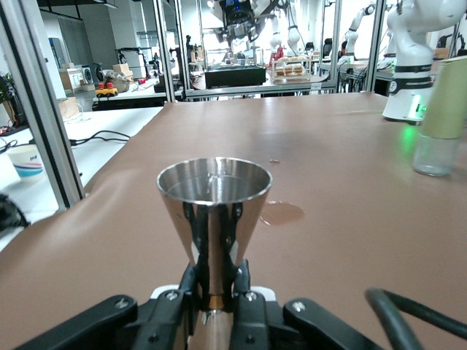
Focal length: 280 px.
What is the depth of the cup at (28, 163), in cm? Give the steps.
Physical span ≈ 9.4 cm
Edge pixels: (20, 146), (36, 180)
Span in the image = sqrt((36 - 20)^2 + (180 - 146)^2) = 38 px
Depth = focal length * physical span / span in the image = 280 * 9.4 / 38 = 69.3 cm
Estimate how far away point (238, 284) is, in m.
0.133
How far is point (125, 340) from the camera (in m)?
0.107
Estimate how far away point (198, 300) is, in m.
0.142
